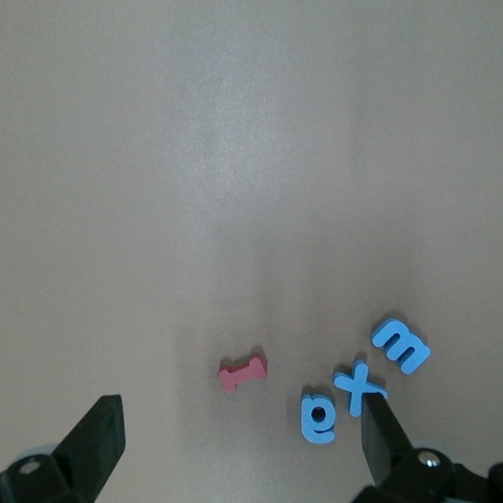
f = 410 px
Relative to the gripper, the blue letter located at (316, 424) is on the right.
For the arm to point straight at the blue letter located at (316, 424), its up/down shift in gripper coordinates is 7.3 centimetres down.
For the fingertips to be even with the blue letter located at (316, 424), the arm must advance 11.0 centimetres.
